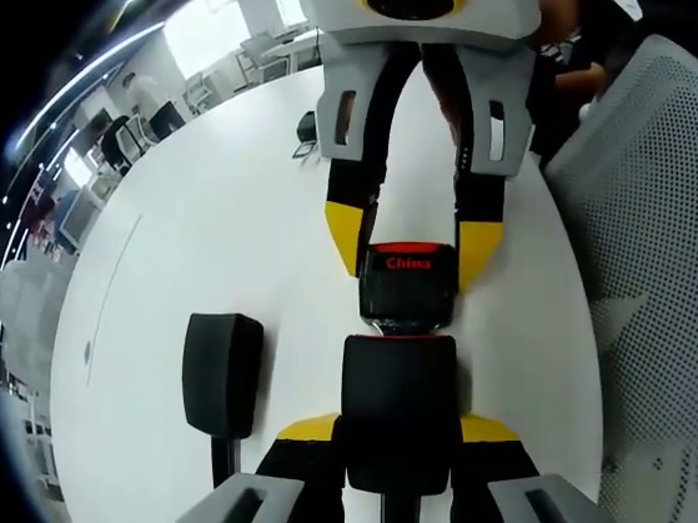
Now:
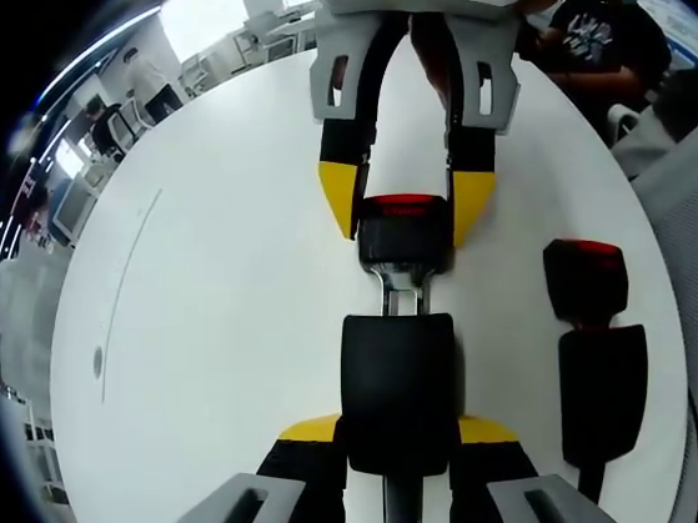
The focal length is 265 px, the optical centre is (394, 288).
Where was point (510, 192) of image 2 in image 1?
hidden
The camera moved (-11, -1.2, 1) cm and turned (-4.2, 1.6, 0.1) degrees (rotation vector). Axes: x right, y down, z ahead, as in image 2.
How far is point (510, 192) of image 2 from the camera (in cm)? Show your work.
In image 1: hidden, so can't triangulate
Depth by eye ≈ 16.8 cm
